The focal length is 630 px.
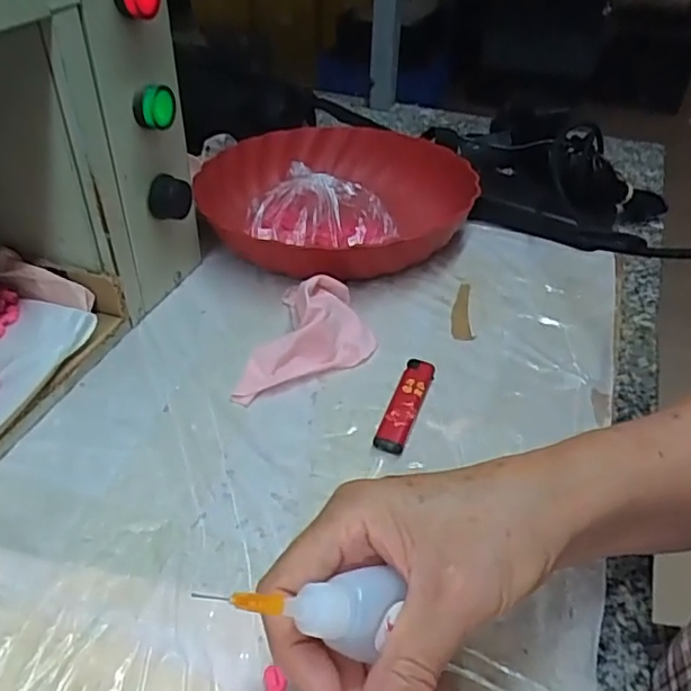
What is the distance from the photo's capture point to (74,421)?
394 millimetres

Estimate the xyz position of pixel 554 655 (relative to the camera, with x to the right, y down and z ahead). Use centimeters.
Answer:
(9.5, 14.2, 28.7)

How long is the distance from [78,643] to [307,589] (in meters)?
0.14

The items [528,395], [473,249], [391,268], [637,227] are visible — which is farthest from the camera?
[637,227]

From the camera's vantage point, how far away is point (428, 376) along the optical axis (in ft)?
1.37

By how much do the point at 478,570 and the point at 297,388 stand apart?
222 mm

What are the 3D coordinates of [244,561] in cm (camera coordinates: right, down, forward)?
(-5.1, 10.9, 31.7)

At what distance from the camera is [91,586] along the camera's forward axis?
305 mm

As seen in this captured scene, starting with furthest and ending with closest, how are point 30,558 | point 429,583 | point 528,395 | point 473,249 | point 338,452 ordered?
point 473,249, point 528,395, point 338,452, point 30,558, point 429,583

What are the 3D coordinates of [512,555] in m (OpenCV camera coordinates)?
(0.057, 0.072, 0.215)

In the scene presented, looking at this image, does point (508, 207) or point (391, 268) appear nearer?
point (391, 268)

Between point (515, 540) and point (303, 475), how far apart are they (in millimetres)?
167

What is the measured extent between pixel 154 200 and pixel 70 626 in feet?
0.93

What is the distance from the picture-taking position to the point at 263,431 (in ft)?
1.28

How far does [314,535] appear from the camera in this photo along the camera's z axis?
0.23 metres

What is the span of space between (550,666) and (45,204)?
1.316 feet

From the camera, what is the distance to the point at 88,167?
38.6 centimetres

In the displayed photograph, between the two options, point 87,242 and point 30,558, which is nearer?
point 30,558

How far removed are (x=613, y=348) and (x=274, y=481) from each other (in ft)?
0.89

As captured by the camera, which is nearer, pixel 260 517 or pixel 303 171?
pixel 260 517

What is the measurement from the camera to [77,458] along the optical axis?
0.37 metres

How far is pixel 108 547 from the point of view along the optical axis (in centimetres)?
32.2

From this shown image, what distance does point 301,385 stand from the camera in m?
0.41
